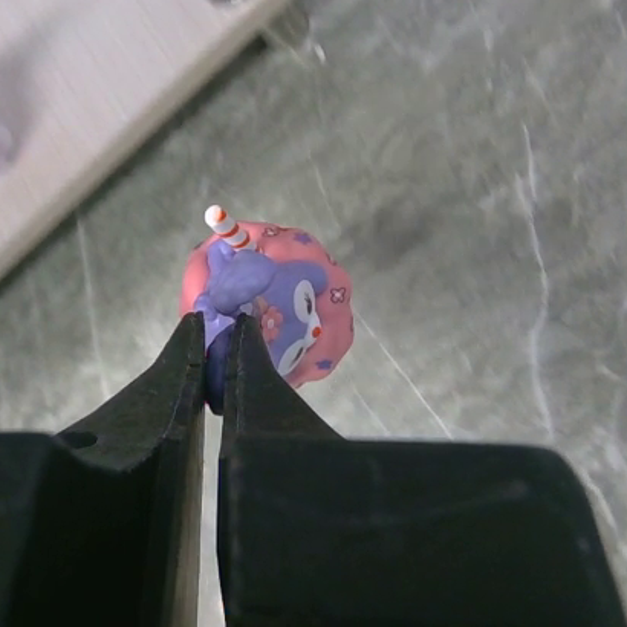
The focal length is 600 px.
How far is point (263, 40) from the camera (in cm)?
30.2
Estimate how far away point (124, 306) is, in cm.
33.1
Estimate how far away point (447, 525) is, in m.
0.030
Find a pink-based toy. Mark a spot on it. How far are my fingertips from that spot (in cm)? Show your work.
Where the fingertips would meet: pixel (221, 331), depth ≈ 14.9 cm
Pink-based toy: pixel (266, 271), depth ≈ 15.2 cm
Ahead = object depth - fingertip depth = 15.2 - 14.9 = 0.3 cm
Right of the fingertips ≈ 1.1 cm
Down from the fingertips ≈ -1.5 cm
Distance = sqrt(ahead^2 + right^2 + down^2) = sqrt(0.3^2 + 1.1^2 + (-1.5)^2) = 1.9 cm
